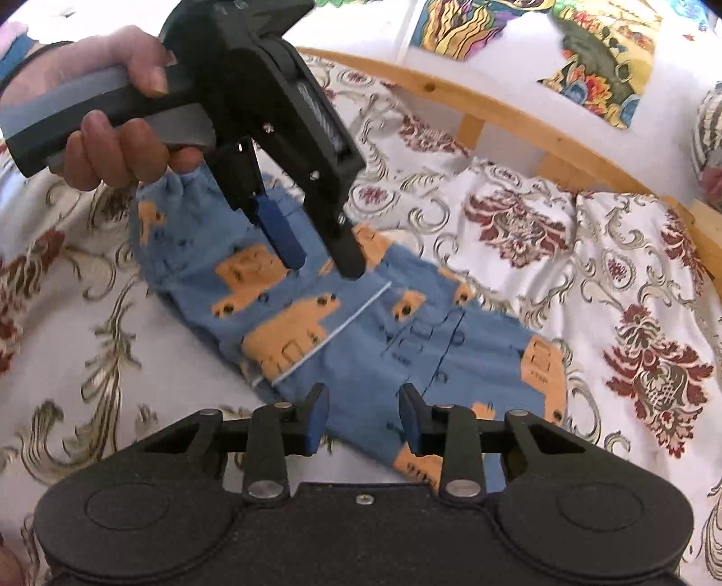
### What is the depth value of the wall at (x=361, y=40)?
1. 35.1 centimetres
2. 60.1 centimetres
2

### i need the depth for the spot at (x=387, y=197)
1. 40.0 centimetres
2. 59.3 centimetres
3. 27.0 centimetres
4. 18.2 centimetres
1

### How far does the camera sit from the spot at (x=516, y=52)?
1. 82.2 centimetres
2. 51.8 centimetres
2

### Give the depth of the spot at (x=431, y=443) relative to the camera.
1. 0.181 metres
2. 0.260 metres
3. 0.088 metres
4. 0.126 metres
3

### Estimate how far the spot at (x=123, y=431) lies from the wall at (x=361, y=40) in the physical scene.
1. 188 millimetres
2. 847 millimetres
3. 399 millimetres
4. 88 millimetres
2

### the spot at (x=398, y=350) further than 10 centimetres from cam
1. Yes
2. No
1

